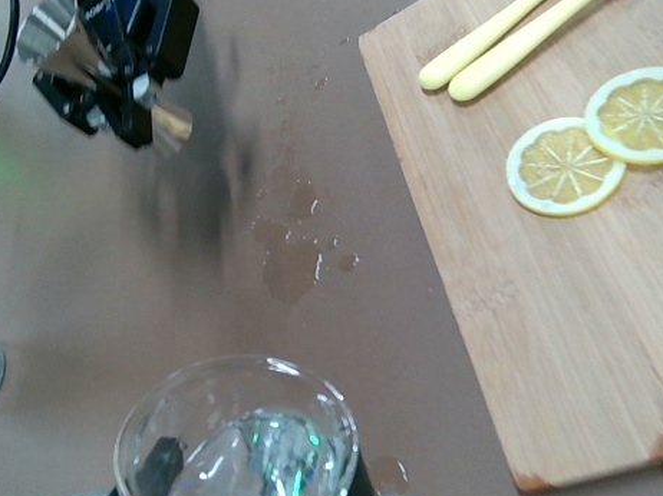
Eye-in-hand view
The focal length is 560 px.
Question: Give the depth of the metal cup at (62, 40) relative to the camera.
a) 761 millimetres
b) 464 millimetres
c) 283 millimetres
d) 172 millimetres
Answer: c) 283 millimetres

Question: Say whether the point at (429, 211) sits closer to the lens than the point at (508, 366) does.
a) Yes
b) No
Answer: b) No

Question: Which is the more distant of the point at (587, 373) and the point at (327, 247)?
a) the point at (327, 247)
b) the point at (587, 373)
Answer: a) the point at (327, 247)

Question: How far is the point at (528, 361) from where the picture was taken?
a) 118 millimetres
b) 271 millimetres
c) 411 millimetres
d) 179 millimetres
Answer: b) 271 millimetres

